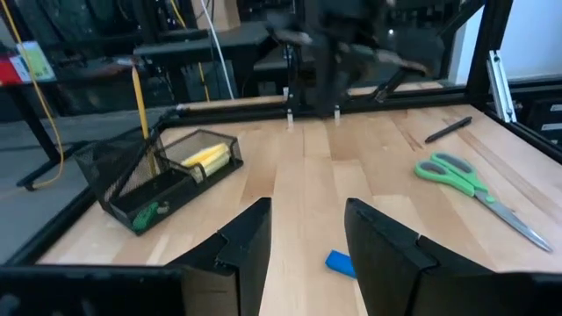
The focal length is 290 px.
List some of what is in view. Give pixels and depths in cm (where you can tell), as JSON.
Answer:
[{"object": "green eraser", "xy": [150, 211], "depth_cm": 37.9}, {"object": "upright pencil", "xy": [140, 104]}, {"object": "scissors", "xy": [464, 179], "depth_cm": 39.0}]

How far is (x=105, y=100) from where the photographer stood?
3.333 meters

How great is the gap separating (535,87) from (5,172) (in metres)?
3.519

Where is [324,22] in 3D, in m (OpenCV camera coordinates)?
(0.041, -0.138, 0.282)

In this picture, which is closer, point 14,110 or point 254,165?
point 254,165

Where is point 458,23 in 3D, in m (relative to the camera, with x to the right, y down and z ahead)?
(0.338, -0.266, 0.543)

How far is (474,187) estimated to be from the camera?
1.231 feet

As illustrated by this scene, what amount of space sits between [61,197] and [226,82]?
181.3cm

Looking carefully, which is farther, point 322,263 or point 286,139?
point 286,139

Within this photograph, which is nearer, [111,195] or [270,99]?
[111,195]

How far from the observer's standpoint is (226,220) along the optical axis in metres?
0.383

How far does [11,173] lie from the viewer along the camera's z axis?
243.6cm

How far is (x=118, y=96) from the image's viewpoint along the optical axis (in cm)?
330.7

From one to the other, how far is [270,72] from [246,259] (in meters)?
0.895

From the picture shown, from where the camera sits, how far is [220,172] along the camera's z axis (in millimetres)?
474

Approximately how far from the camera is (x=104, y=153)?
391 millimetres

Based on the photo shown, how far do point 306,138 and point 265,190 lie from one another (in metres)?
0.181

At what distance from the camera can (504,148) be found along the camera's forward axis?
1.520 feet
